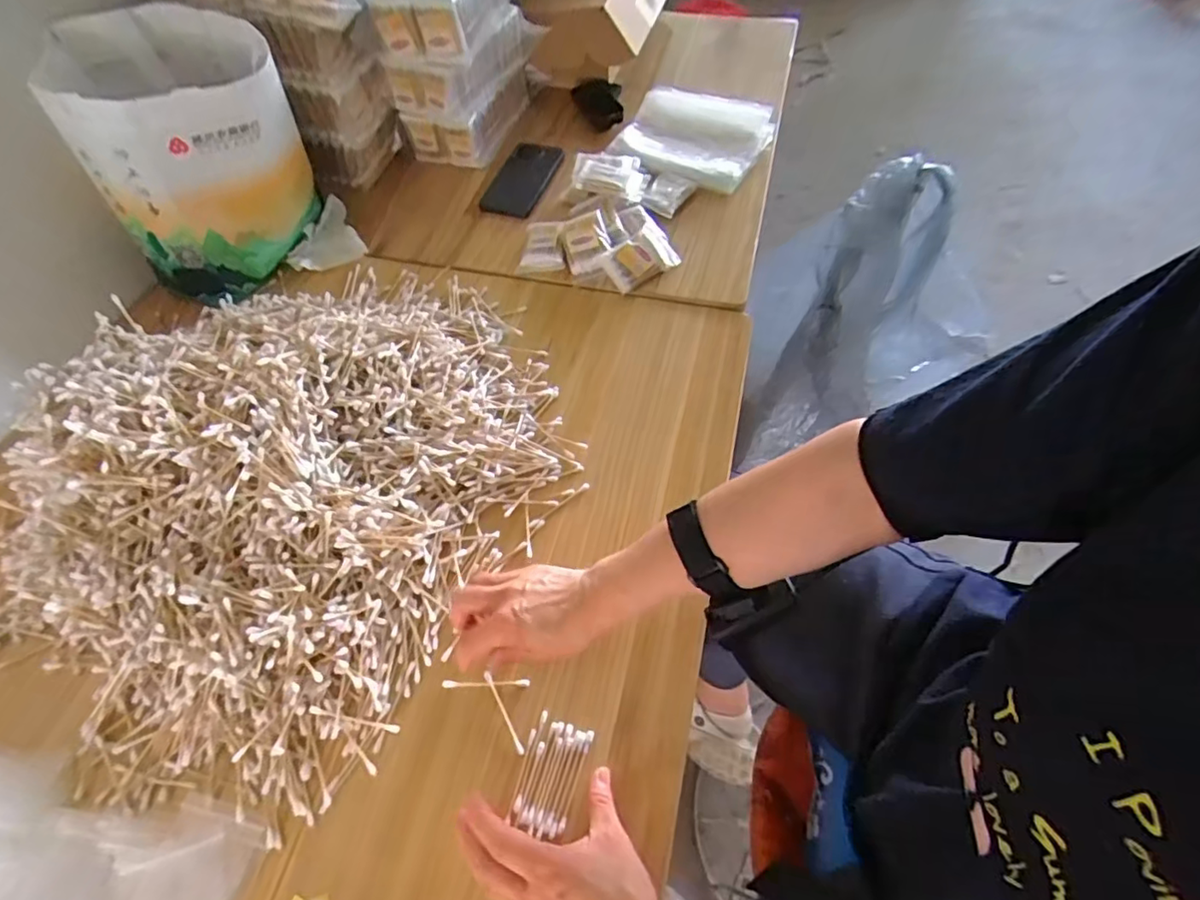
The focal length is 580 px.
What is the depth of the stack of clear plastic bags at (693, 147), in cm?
90.5
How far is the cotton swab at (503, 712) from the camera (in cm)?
49.3
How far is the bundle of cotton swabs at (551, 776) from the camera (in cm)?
46.7
